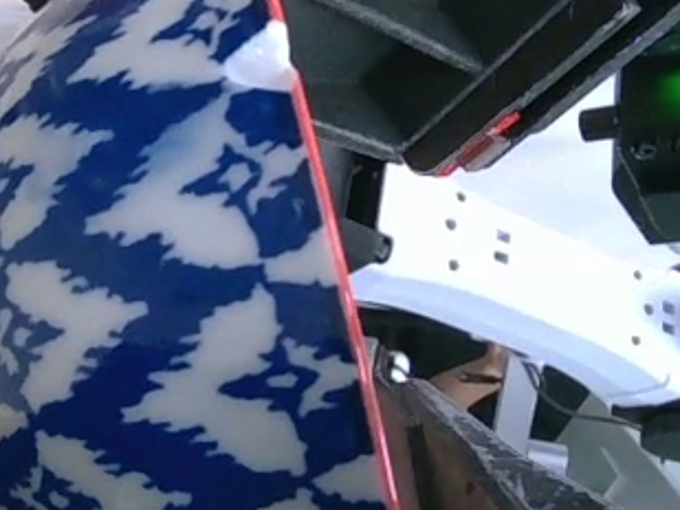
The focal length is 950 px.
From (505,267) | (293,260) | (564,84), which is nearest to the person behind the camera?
(293,260)

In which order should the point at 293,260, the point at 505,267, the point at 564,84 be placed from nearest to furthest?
the point at 293,260 → the point at 564,84 → the point at 505,267

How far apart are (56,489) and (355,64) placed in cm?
10.9

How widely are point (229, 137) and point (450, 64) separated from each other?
97mm

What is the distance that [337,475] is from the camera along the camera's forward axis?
8.6 cm

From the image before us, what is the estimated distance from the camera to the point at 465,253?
1.420 feet

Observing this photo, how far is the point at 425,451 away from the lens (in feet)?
0.38

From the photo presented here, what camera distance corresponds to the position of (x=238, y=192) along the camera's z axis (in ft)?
0.28

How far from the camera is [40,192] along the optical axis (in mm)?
94

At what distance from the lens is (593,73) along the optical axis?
183 millimetres

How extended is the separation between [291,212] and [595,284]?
15.76 inches

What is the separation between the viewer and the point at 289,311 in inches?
3.35

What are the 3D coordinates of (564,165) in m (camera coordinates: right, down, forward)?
(0.156, -0.064, 0.691)

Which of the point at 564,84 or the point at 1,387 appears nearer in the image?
the point at 1,387

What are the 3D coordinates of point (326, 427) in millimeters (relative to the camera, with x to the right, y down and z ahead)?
(-1, 15, 86)

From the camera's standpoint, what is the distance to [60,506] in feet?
0.30

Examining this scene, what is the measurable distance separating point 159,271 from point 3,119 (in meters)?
0.03

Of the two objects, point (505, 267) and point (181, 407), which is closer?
point (181, 407)

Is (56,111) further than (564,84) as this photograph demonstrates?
No

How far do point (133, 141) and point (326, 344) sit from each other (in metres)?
0.03

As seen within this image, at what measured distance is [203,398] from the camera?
0.09 meters

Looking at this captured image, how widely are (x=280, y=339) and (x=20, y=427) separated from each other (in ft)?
0.09

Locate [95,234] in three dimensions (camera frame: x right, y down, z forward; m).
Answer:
(-0.024, -0.002, 0.089)
